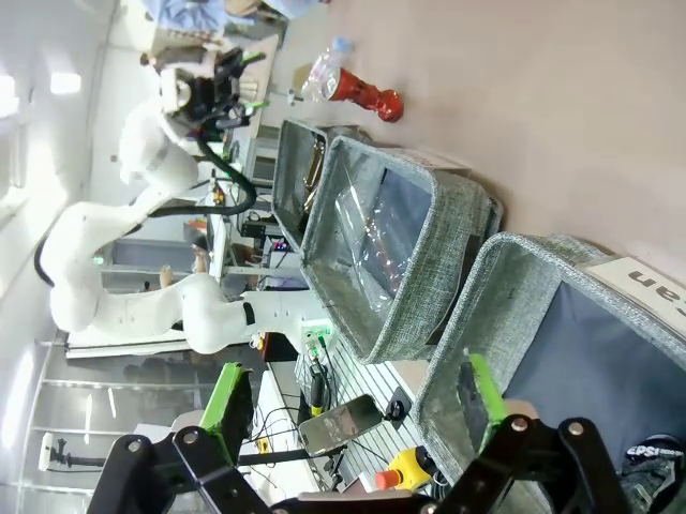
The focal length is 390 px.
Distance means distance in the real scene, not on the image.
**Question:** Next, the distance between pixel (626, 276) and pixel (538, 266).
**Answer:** roughly 0.108 m

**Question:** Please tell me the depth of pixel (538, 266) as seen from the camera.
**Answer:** roughly 0.323 m

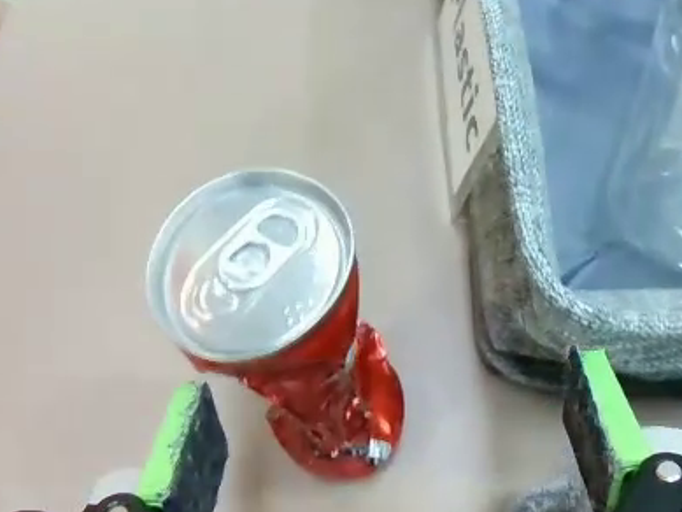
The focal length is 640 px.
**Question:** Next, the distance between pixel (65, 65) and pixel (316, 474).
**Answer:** roughly 0.282 m

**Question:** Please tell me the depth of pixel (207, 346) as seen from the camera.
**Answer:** roughly 0.141 m

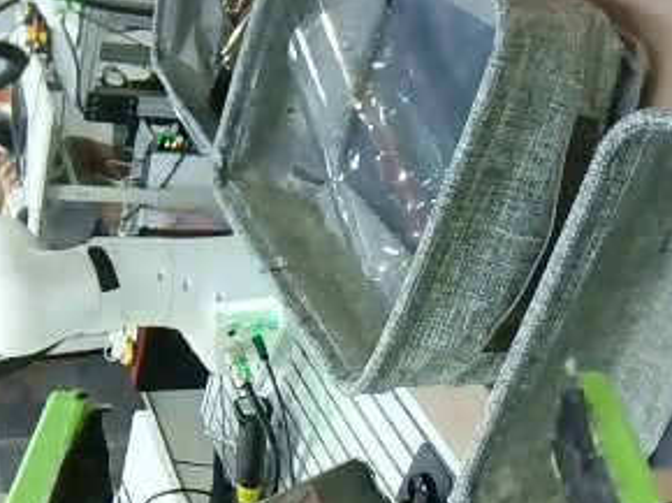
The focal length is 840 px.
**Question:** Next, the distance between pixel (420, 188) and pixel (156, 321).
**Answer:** roughly 0.559 m

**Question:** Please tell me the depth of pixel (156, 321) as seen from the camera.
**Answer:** roughly 1.022 m

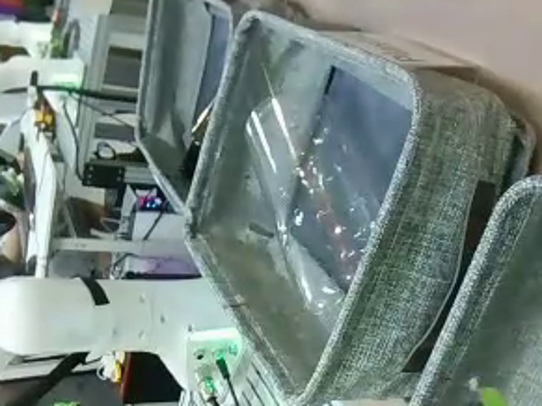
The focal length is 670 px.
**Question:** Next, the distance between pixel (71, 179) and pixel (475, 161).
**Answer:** roughly 2.537 m

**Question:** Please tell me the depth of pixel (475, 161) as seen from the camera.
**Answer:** roughly 0.375 m

